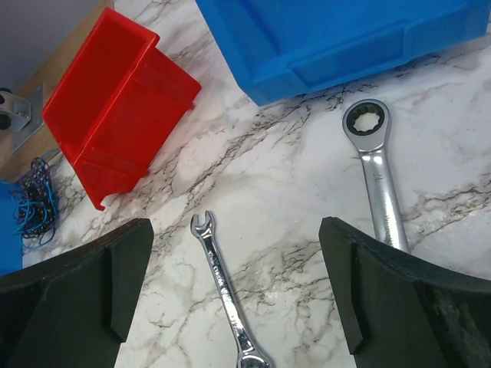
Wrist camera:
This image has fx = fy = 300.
> Identify the one nearer the gripper fingertips: the red plastic bin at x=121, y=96 or the wrench at x=248, y=350.
wrench
